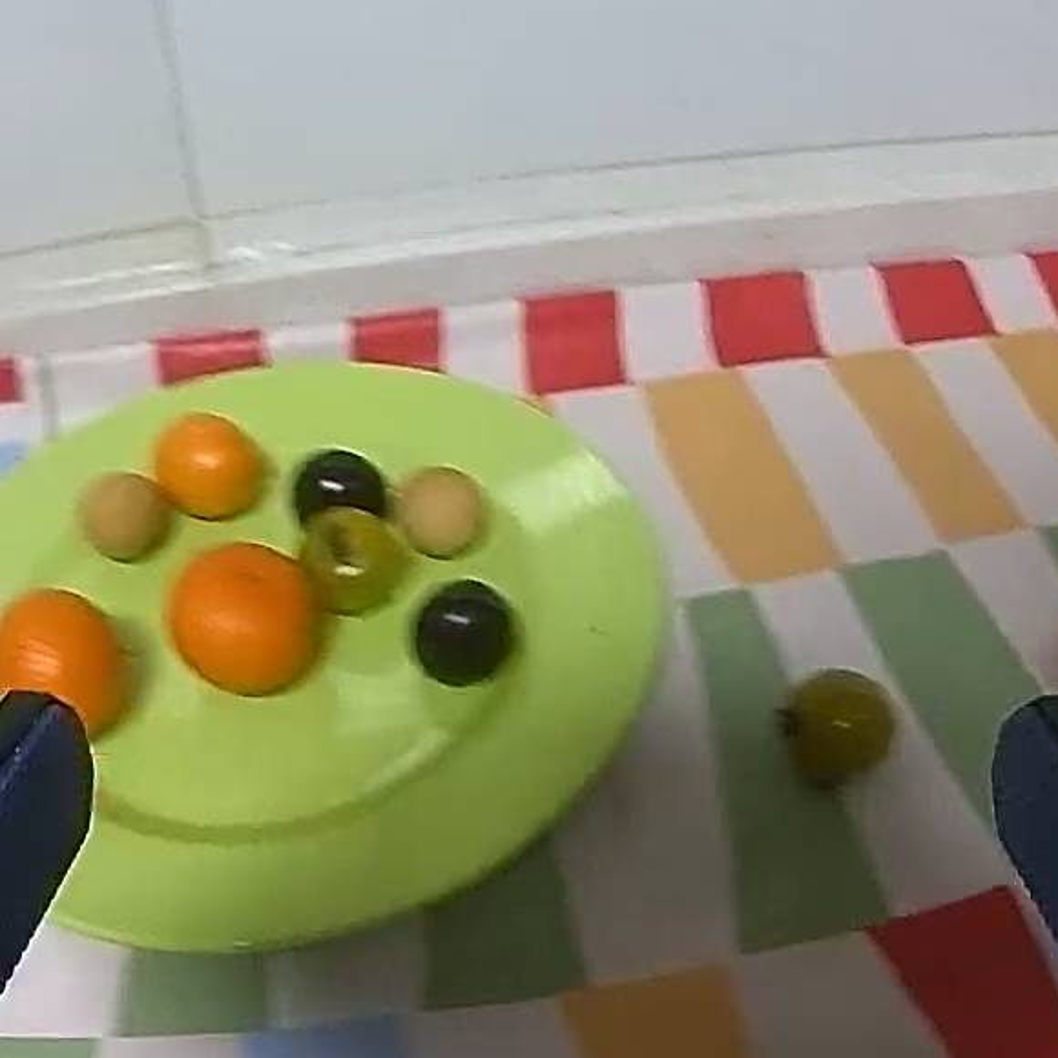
Horizontal move in the image needed to bring the dark green round fruit at 467,626 to the orange at 245,617: left.
With the camera unmoved, the horizontal direction the green plate at 327,807 must move in to be centred is right.
the on-screen vertical direction for getting the orange at 245,617 to the green plate at 327,807 is down
The answer for where the green plate at 327,807 is vertically in the image relative to the dark green round fruit at 467,626 is down.
